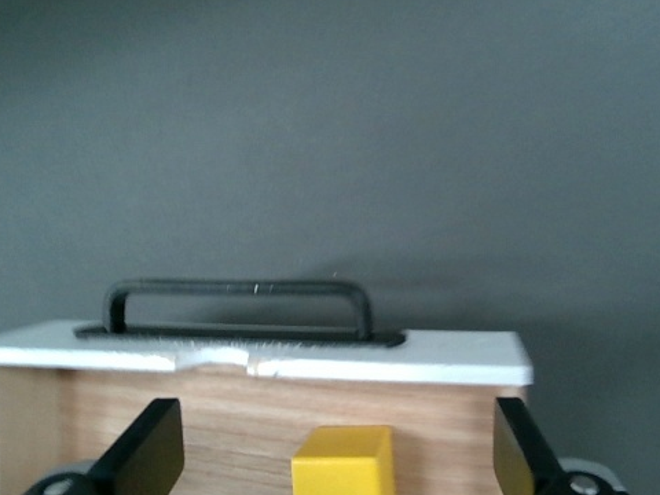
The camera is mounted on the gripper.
How far off is the spot at (426, 125) from whoever took this picture?
419 mm
distance from the spot at (65, 139) to the block at (344, 486)? Don't guess: give 'NOT_FOUND' if it isn't shown.
392 mm
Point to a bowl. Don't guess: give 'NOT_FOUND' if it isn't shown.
NOT_FOUND
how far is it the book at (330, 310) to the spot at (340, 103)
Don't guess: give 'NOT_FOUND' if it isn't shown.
NOT_FOUND
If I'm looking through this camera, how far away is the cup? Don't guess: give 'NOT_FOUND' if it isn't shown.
NOT_FOUND
